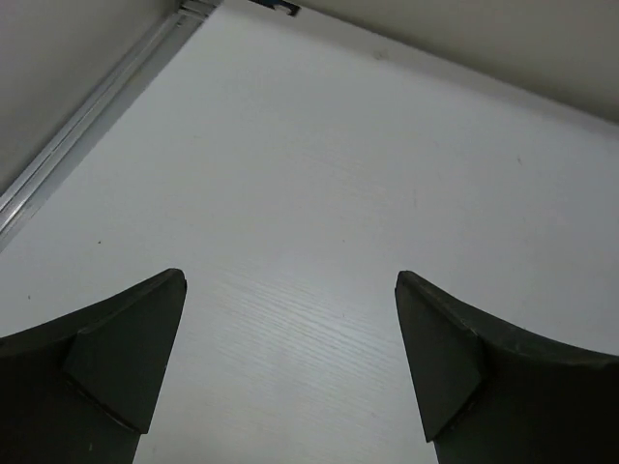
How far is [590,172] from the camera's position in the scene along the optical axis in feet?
1.689

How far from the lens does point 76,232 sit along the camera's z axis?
0.373 metres

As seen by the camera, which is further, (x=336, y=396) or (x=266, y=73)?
(x=266, y=73)

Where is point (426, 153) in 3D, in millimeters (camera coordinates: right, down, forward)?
(159, -106, 487)

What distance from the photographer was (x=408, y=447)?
0.324 metres

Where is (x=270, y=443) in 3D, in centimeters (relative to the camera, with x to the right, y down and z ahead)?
(-2.6, 17.1, 31.1)

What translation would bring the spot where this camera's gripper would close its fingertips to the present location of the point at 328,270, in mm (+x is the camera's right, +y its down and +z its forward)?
(32, 19, 241)

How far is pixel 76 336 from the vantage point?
0.270 feet

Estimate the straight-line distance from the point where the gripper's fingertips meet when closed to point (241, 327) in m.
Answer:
0.219

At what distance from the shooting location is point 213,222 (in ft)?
1.307

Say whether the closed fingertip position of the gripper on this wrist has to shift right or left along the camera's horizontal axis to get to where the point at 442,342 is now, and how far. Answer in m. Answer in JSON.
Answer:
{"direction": "right", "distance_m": 0.042}

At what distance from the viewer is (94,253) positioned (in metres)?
0.365

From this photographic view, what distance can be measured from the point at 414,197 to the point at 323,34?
0.306 meters

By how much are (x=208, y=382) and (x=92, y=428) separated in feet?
0.833

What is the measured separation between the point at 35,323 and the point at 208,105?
303mm

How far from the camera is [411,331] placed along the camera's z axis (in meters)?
0.129

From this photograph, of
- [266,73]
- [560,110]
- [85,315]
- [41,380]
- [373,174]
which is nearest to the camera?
[41,380]

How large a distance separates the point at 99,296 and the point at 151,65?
0.324 m

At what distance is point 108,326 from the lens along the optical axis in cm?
9.4

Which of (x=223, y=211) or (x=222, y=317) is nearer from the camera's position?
(x=222, y=317)

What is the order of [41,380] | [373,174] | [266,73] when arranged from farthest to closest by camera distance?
1. [266,73]
2. [373,174]
3. [41,380]

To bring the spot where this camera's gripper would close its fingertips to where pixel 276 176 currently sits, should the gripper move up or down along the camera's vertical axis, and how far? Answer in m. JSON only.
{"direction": "up", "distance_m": 0.085}

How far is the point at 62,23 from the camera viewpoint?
1.482ft

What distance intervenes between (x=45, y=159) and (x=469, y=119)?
1.771 feet

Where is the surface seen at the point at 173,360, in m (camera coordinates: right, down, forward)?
(-0.112, 0.109, 0.330)

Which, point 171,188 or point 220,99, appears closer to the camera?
point 171,188

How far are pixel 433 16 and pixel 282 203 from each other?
0.425 meters
